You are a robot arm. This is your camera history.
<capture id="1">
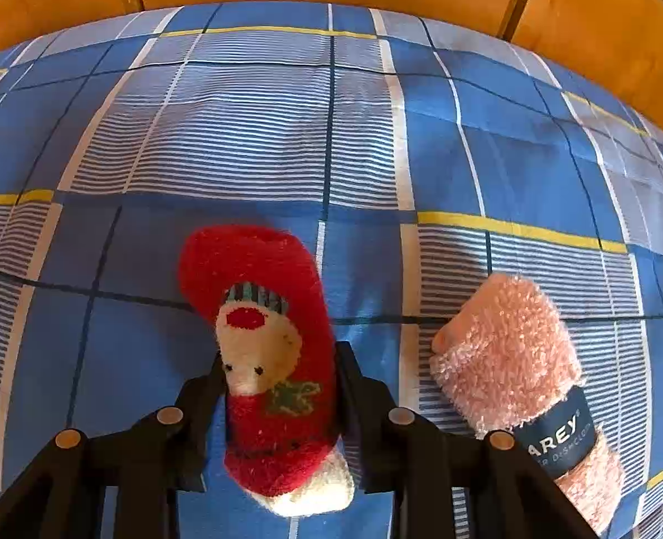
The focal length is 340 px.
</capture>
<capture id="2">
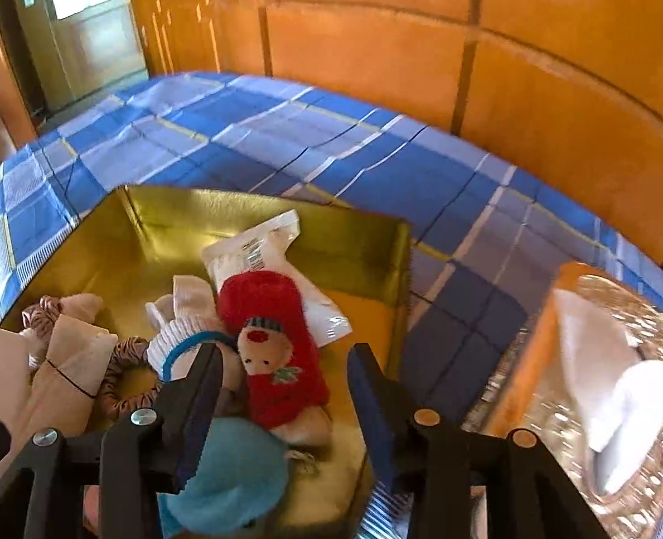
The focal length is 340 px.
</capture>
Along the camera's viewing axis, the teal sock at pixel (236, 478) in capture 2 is 119 millimetres out.
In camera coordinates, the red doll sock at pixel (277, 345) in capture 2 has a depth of 176 millimetres.
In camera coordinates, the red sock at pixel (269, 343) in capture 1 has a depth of 95 millimetres.
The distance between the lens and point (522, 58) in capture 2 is 314 millimetres.
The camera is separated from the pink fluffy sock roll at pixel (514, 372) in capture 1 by 98 millimetres.
